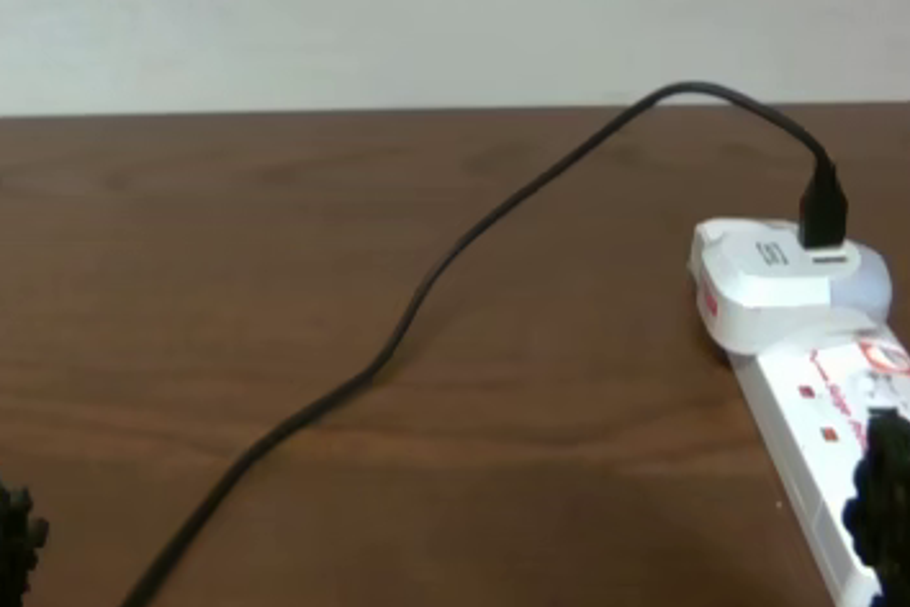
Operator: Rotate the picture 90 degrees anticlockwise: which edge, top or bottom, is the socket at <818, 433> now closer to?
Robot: top
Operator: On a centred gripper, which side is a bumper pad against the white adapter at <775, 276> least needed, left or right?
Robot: left
